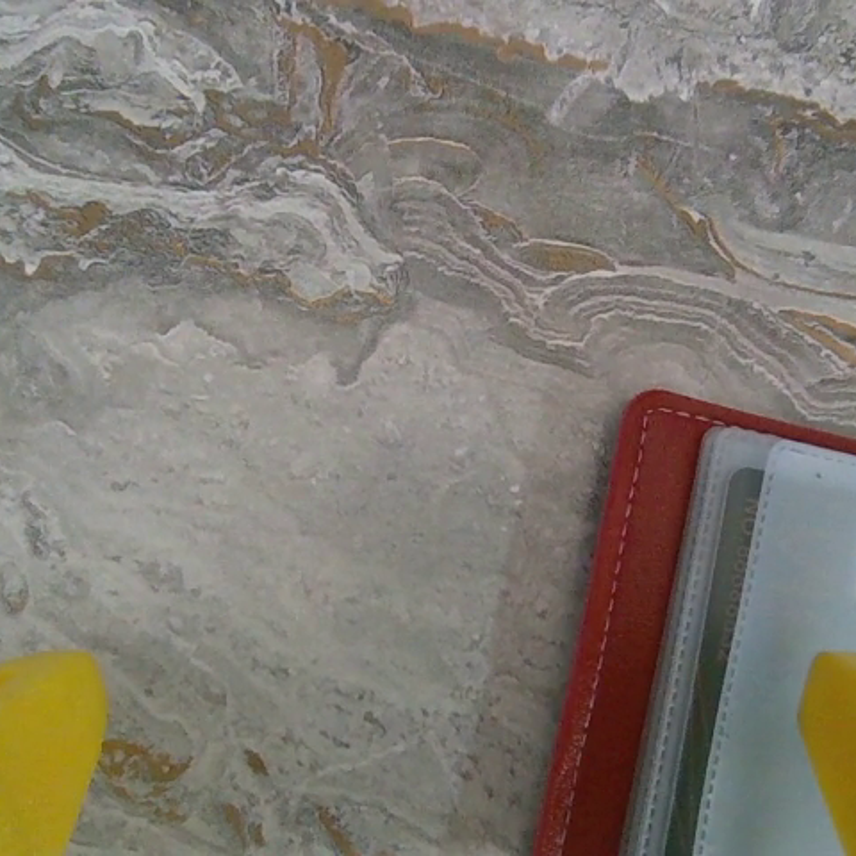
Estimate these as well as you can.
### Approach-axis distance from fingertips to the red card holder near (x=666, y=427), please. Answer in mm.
38 millimetres.

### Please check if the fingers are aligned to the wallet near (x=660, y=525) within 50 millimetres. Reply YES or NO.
YES.

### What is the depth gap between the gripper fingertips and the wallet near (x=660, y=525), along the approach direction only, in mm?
29 millimetres.

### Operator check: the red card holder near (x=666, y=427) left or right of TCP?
Right.

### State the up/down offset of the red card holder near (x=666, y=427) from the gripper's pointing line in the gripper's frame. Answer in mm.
Up 21 millimetres.

